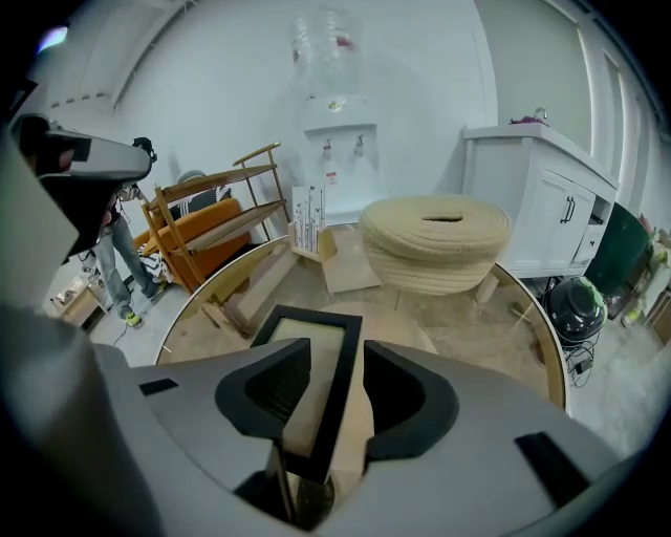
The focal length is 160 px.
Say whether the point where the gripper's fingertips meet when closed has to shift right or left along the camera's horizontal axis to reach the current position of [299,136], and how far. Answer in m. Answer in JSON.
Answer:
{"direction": "left", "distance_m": 0.115}

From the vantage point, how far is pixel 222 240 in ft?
1.713

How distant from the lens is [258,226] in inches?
46.76

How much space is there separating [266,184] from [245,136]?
1.206 ft

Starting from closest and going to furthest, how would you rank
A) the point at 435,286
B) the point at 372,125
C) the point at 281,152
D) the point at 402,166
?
the point at 435,286
the point at 372,125
the point at 402,166
the point at 281,152

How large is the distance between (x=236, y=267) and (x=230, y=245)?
948 millimetres

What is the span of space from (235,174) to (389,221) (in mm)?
740

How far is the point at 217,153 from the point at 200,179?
2.770 feet

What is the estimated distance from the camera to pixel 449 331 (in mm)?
558

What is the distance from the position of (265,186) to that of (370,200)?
2.713 ft

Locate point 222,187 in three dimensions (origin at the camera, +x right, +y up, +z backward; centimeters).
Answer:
(-89.2, 60.8, -101.6)

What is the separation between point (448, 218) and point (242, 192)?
1.350 meters

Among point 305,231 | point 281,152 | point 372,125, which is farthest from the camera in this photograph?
point 281,152

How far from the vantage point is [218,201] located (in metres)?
1.019

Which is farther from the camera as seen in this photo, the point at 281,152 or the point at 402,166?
the point at 281,152

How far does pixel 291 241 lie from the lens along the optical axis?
13.12 inches

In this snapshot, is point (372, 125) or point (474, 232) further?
point (372, 125)

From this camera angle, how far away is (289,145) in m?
0.816

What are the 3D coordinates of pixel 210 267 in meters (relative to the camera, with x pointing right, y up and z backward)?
(-0.858, -0.025, -0.911)

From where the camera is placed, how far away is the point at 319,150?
0.471m

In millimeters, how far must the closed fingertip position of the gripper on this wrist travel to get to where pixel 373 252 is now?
130

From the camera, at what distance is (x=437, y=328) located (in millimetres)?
580

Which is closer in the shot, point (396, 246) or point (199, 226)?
point (396, 246)

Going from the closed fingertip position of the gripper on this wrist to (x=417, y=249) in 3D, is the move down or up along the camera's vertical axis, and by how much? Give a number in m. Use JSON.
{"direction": "up", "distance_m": 0.069}

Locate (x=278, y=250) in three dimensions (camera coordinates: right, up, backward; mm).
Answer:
(-162, 40, -427)

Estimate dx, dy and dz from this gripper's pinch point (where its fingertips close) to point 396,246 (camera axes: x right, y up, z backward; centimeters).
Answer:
(7.3, 7.2, -5.8)

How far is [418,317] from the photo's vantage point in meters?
0.638
